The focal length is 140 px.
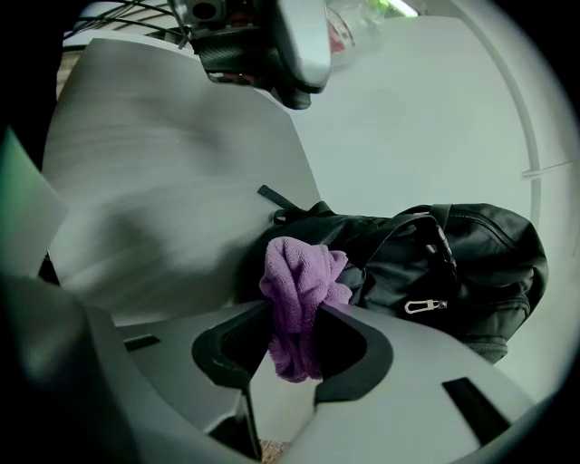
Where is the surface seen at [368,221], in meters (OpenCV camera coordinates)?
(0.108, -0.017, 0.181)

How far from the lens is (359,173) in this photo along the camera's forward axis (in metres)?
0.58

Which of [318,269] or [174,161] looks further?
[174,161]

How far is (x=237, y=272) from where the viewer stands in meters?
0.21

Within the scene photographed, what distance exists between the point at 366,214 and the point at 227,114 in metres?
0.67

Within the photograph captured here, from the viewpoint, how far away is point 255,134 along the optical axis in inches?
12.60

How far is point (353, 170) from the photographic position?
1.909 ft

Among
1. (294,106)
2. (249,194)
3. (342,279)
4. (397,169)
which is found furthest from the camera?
(397,169)

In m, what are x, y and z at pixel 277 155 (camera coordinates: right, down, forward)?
(-0.050, -0.251, 0.402)

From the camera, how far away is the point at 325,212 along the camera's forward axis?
24.7cm

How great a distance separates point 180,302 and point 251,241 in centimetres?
15.3

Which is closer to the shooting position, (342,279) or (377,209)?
(342,279)

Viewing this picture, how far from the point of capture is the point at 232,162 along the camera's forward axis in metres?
0.24

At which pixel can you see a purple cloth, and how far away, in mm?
(299,290), 92 mm

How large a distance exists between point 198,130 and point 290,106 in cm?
21.4

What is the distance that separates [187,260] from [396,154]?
777mm

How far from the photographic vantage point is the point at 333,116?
51.3cm

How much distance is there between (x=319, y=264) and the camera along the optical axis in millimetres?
104
